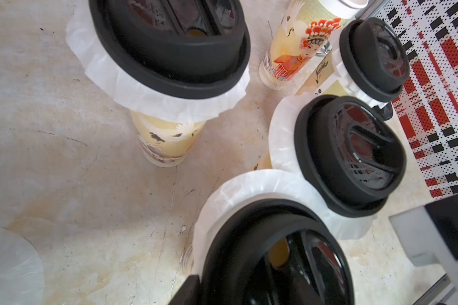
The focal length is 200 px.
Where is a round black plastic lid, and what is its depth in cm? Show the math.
Location: (372, 50)
Endpoints: (353, 20), (396, 97)
Size in the image = √((396 − 353)² + (97 − 20)²) = 88 px
Real size ≈ 8.6 cm
Distance from the camera = focal length × real size / size in the image = 200 × 8.6 / 88 = 19.5 cm
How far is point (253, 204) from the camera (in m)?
0.095
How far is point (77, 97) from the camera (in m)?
0.242
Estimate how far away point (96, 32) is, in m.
0.096
